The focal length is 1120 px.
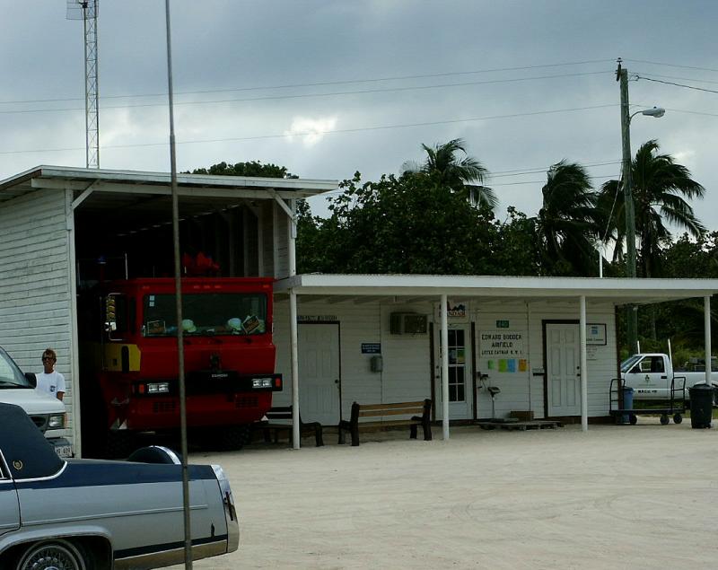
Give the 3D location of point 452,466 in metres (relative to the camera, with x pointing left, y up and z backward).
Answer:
(-1.38, -2.67, -16.55)

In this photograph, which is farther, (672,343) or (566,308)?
(672,343)

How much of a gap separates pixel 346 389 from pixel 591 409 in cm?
620

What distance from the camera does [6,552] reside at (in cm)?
668

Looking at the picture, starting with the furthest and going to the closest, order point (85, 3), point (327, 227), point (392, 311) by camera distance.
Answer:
point (327, 227) > point (85, 3) > point (392, 311)

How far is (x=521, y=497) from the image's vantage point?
13148 millimetres

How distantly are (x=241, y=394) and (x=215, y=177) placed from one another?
12.3 ft

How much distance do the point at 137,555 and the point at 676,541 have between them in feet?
17.0

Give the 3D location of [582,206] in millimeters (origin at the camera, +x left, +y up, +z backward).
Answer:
(-8346, 2922, -41969)

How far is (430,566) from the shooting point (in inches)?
353

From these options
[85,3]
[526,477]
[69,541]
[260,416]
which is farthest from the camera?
[85,3]

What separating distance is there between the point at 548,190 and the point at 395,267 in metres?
8.08

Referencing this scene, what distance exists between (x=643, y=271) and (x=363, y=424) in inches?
874

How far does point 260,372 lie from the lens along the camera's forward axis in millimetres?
18906

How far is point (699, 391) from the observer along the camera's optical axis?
74.9 ft

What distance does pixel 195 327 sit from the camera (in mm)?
18391

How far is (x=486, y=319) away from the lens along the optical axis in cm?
2445

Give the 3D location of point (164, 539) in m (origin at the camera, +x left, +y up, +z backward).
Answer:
(1.25, -1.64, -7.23)

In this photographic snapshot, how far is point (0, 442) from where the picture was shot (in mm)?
6805

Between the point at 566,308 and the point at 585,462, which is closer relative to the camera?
the point at 585,462

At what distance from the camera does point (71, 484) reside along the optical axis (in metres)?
6.95

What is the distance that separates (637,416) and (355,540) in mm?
20289

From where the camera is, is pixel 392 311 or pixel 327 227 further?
pixel 327 227
